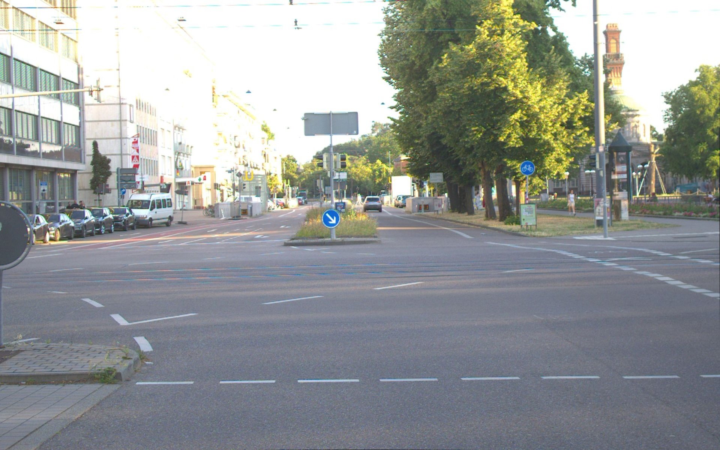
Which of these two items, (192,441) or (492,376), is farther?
(492,376)

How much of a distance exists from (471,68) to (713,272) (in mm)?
39024

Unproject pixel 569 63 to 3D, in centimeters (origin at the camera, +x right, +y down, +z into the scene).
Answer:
(1018, -751, 6184)

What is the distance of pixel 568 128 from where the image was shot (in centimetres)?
6069

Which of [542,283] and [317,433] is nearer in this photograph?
[317,433]

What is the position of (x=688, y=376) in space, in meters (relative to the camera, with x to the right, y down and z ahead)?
(2.94, 1.38, 11.41)

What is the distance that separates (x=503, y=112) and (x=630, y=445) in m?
53.2

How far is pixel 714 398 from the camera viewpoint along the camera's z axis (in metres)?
10.2

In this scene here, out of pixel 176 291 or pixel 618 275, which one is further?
pixel 618 275

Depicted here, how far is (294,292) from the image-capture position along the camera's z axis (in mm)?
20724

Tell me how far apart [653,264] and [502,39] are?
117 feet

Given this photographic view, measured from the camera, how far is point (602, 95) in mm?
61935

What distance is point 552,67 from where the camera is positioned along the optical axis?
61013mm

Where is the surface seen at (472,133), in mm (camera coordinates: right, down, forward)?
(6739, -5062, 75147)

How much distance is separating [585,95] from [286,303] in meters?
45.2

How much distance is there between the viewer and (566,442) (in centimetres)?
841

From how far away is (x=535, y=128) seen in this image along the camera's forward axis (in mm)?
61435

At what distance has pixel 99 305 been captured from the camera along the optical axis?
1904cm

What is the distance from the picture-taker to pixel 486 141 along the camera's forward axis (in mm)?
61022

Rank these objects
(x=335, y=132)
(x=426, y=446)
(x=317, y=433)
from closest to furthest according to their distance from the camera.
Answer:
(x=426, y=446) < (x=317, y=433) < (x=335, y=132)

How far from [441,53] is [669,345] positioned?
60.6 metres

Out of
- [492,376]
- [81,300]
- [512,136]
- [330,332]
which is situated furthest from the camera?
[512,136]

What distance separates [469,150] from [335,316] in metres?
60.0
